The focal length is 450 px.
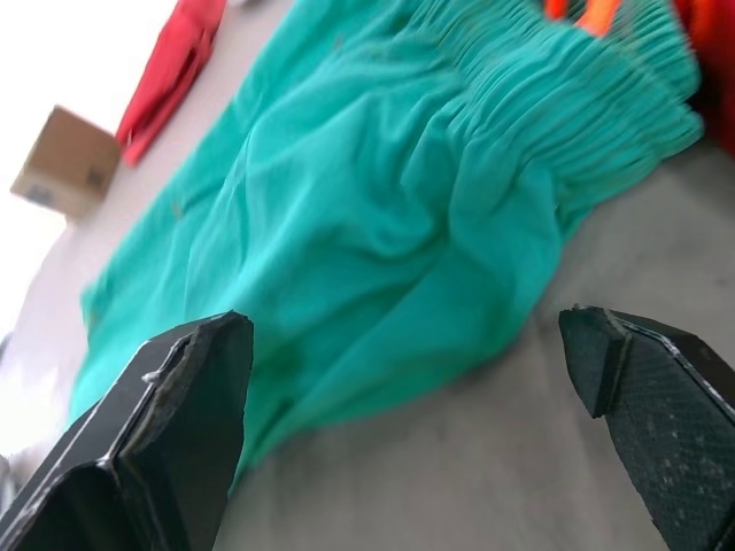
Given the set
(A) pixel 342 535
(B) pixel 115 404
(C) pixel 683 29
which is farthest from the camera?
(A) pixel 342 535

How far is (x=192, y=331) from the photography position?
0.260ft

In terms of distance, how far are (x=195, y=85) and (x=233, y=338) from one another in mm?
497

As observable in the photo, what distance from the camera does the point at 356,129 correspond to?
118mm

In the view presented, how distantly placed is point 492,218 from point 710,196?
0.149 ft

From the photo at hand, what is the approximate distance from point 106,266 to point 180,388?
0.293m

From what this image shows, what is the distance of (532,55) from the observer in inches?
4.14

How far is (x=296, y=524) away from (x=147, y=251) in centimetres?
20.0

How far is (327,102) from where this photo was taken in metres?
0.146

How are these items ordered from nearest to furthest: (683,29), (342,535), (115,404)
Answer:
1. (115,404)
2. (683,29)
3. (342,535)

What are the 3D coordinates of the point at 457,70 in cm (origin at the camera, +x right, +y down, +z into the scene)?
(2.6, -5.8, 12.7)

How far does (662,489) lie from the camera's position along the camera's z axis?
0.236 ft

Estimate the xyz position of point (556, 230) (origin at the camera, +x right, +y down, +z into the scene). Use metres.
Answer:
(0.046, -0.010, 0.107)

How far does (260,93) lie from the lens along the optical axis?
23.1 cm

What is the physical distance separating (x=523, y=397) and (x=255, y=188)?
10.1cm

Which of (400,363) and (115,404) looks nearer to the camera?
(115,404)

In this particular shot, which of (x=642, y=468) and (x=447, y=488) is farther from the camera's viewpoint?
(x=447, y=488)

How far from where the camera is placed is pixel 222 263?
15.9 centimetres

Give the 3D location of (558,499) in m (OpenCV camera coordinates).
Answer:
(0.041, 0.048, 0.095)

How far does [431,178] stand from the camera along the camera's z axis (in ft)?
0.356

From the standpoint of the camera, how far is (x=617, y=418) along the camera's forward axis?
0.278ft

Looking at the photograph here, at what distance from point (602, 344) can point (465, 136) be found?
0.055 m
